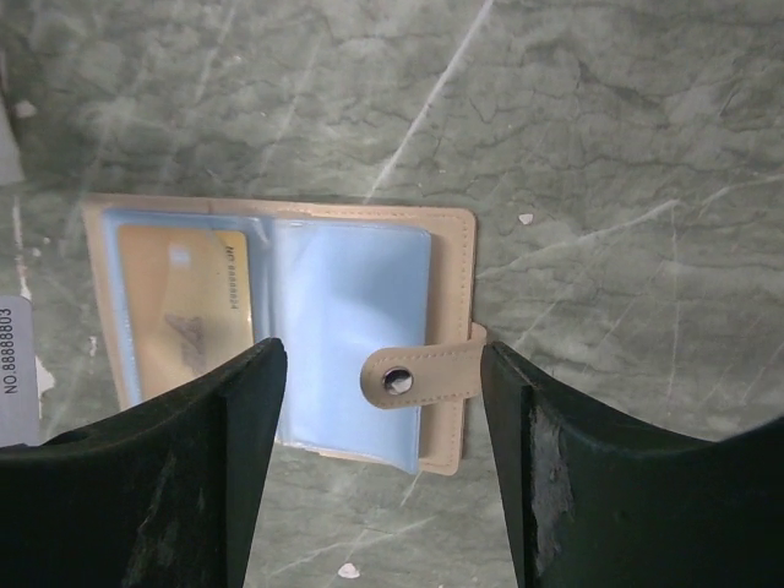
The z-distance from the camera to the white printed credit card is 13 cm.
To center on the white printed credit card, the arm must translate left.
